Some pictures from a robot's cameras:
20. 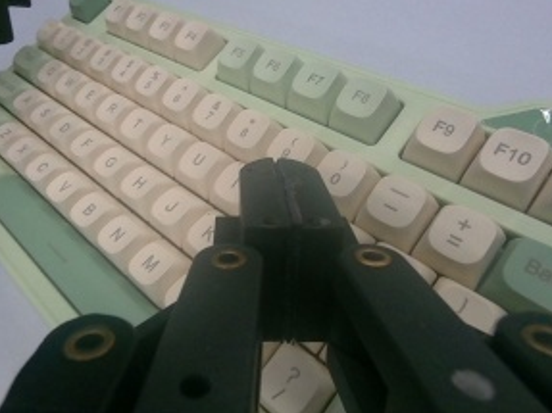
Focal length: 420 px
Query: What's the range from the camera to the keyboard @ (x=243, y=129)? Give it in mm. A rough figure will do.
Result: 147 mm.
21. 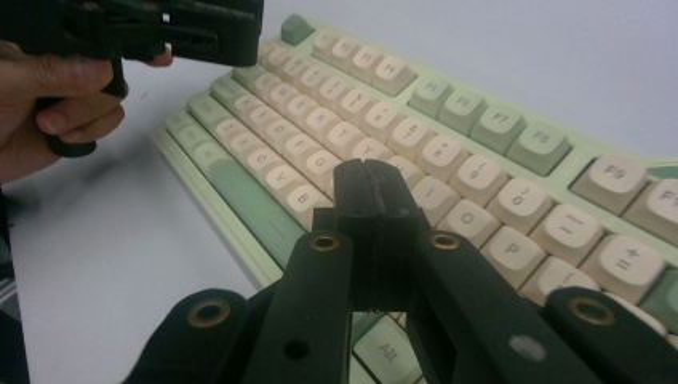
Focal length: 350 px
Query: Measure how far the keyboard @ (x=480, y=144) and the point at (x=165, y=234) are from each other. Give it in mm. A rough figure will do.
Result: 178 mm.
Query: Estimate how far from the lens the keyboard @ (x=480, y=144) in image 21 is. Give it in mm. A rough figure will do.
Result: 156 mm.
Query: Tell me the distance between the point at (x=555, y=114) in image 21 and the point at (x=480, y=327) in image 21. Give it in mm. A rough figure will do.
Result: 176 mm.
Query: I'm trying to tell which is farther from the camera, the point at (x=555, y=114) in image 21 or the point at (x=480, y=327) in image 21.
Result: The point at (x=555, y=114) in image 21.
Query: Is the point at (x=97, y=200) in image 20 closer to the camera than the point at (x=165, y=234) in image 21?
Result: Yes.
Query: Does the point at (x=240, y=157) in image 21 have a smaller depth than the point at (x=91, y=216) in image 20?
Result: No.
